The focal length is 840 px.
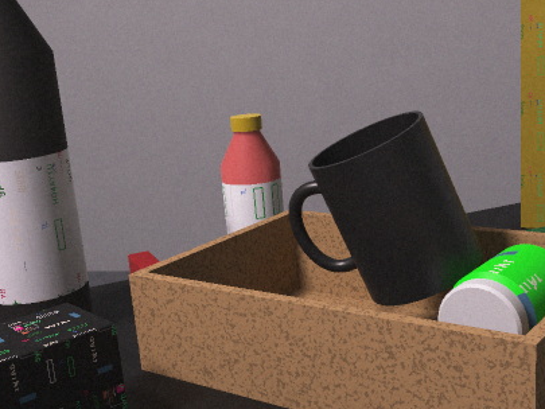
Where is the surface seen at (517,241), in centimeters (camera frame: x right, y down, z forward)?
(18.3, 2.8, 62.2)

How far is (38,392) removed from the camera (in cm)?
48.4

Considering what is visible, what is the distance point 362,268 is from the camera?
0.576 meters

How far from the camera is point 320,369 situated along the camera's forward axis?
515 millimetres

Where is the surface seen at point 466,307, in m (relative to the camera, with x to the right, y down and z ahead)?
(0.122, 0.065, 0.524)

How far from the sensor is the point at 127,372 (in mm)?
619

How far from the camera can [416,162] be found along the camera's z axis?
0.541 metres

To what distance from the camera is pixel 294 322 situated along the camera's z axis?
1.703ft

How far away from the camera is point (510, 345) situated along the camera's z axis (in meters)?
0.433

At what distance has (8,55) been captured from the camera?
0.631m

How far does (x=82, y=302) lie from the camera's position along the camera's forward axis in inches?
27.57

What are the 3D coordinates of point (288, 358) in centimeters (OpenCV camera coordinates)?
(1.0, 9.8, 52.9)
